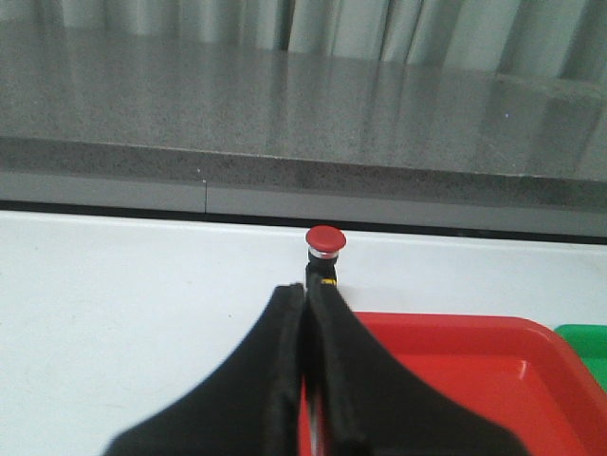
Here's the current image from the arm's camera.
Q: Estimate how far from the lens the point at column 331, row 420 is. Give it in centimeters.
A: approximately 6.8 centimeters
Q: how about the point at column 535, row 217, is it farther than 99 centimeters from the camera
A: no
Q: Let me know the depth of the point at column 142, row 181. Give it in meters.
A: approximately 0.552 meters
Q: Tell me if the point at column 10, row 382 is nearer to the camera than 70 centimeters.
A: yes
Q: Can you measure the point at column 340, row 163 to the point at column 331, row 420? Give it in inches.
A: approximately 19.3 inches
